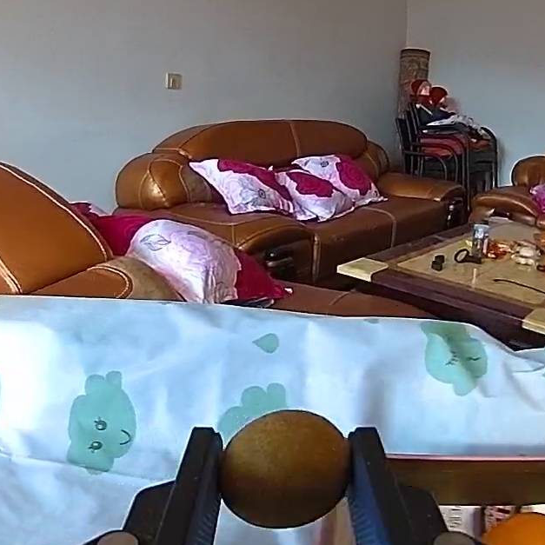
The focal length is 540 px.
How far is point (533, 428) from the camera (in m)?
0.259
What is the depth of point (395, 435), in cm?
27.9
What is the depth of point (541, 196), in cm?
322.0
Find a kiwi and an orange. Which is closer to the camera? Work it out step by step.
Kiwi: at (284, 481), depth ≈ 10.7 cm
Orange: at (526, 542), depth ≈ 18.9 cm
Depths: 10.7 < 18.9
Closer: kiwi
